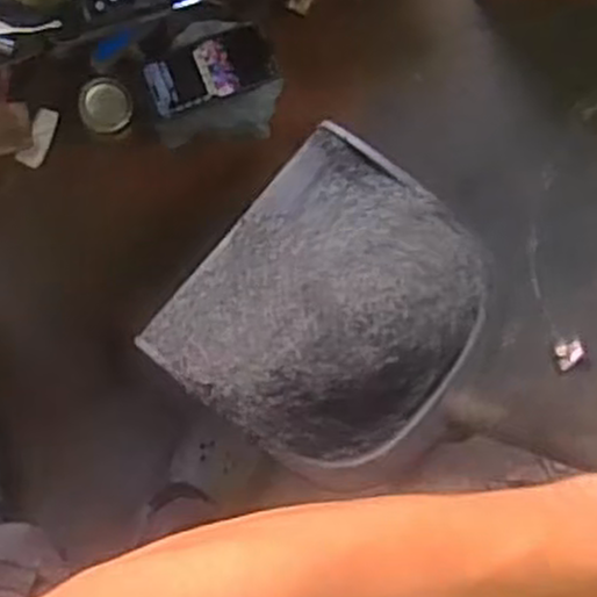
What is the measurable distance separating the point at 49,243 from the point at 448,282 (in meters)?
0.643

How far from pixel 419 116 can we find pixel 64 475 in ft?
2.238

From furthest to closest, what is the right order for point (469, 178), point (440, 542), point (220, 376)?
point (469, 178), point (220, 376), point (440, 542)

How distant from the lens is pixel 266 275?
0.824 metres

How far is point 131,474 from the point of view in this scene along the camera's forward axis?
1.239 metres

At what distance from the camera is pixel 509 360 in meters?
1.333

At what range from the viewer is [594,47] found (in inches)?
54.52

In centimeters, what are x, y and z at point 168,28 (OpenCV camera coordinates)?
(-16.1, -33.6, 110.8)

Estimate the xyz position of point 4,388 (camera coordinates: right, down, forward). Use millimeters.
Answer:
(-398, 121, 1239)

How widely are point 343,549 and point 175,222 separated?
940mm

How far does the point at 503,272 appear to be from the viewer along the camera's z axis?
1.329 metres

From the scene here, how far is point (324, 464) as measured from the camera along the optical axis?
2.616 feet

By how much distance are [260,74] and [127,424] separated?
1.624 feet

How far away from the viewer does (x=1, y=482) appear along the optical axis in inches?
47.68

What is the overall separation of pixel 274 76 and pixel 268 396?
1.555ft

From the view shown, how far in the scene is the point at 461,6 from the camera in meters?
1.294

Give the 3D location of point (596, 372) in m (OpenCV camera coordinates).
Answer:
(0.408, 0.096, 1.357)

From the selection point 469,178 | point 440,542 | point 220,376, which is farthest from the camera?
point 469,178

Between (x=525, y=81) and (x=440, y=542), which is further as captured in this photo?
(x=525, y=81)

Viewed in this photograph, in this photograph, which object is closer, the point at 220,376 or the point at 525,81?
the point at 220,376

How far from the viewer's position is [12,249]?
124.6cm

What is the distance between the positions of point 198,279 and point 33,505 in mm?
544
